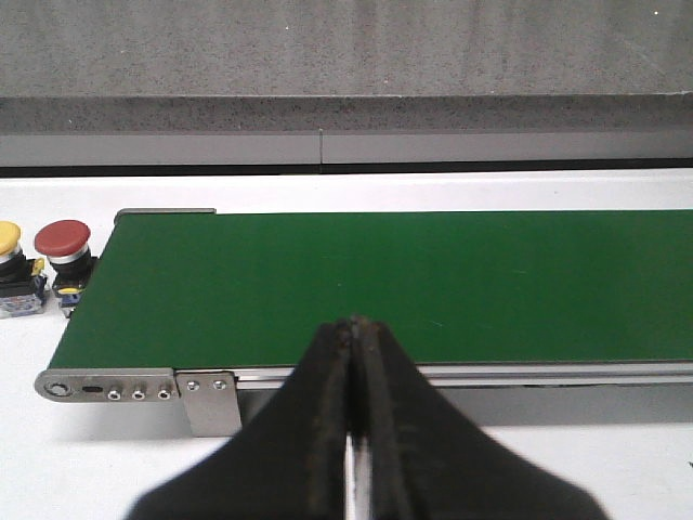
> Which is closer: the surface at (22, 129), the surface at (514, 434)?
surface at (514, 434)
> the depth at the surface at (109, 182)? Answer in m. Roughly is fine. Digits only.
0.58
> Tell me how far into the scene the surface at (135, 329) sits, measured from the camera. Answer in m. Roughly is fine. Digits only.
0.34
